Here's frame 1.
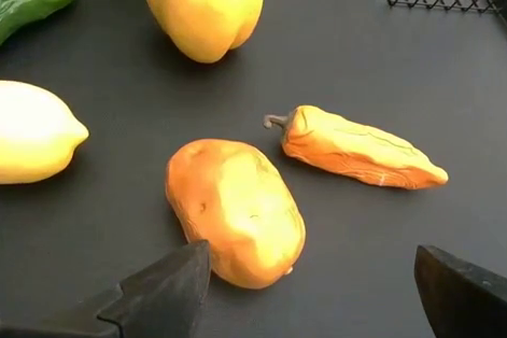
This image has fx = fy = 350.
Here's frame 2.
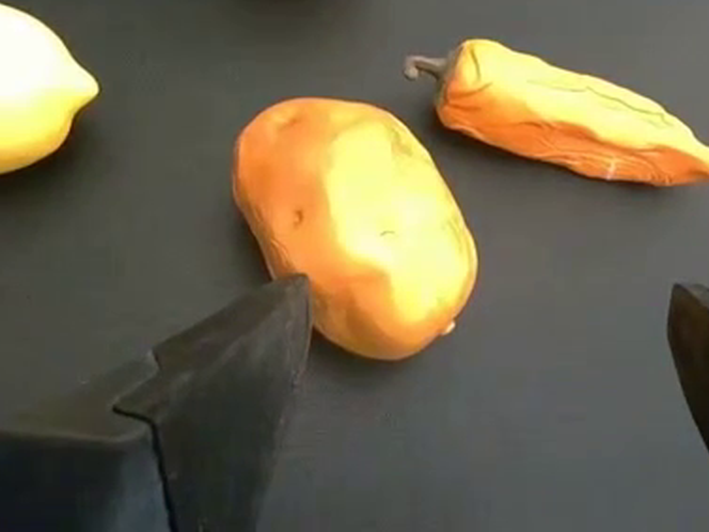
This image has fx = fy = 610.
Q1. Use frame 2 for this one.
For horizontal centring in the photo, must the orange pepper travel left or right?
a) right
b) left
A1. b

